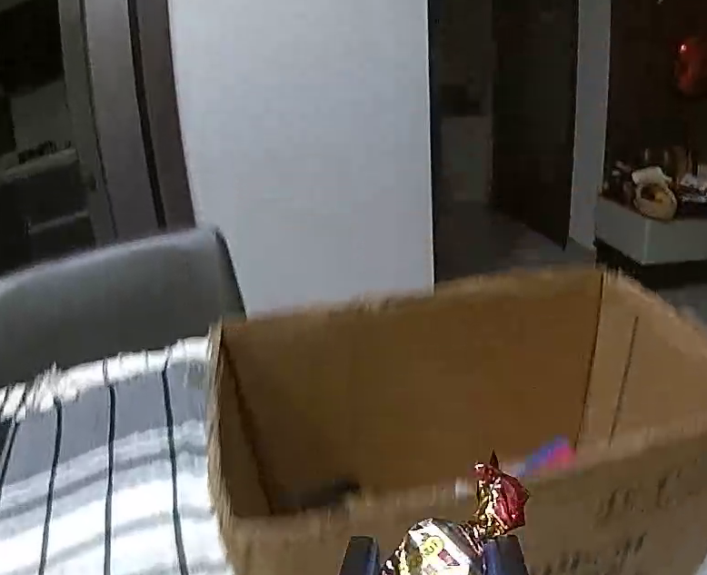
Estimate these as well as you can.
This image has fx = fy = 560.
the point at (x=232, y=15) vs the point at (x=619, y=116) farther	point at (x=619, y=116)
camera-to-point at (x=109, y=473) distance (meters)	0.4
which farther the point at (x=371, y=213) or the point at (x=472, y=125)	point at (x=472, y=125)
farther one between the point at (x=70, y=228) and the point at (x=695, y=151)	point at (x=70, y=228)
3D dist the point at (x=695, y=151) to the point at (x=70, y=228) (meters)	3.4
